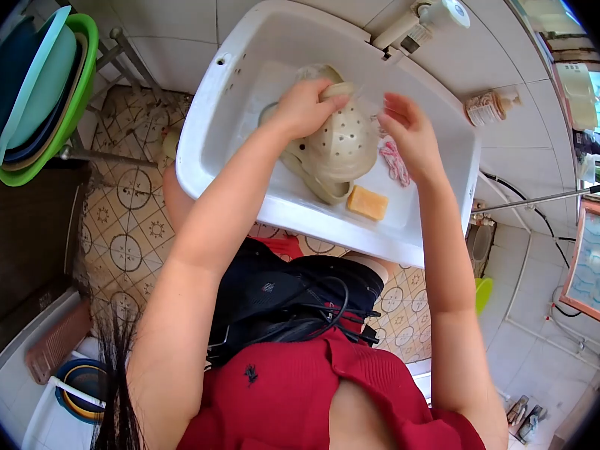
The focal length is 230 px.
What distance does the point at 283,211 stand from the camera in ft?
1.06

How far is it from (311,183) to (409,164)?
23.2 centimetres

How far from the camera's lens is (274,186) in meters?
0.51

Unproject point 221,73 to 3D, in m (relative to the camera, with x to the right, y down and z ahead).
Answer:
(-0.111, -0.218, 0.264)

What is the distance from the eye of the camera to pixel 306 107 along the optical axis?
266mm

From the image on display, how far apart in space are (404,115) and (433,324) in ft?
1.05

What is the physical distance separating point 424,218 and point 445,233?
4.0 centimetres

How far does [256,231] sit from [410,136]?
0.83 m

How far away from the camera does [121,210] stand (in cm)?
79.3

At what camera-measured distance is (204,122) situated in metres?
0.27

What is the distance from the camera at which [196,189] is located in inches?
10.89

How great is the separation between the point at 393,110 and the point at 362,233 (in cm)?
20.6

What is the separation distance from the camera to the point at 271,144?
0.856 ft

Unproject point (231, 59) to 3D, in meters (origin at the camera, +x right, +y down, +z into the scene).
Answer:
(-0.099, -0.244, 0.263)

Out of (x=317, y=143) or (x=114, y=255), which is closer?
(x=317, y=143)

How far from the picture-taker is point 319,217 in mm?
338

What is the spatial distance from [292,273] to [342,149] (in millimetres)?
279

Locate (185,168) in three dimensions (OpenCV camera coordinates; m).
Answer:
(-0.152, -0.076, 0.273)

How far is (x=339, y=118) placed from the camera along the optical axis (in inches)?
12.25
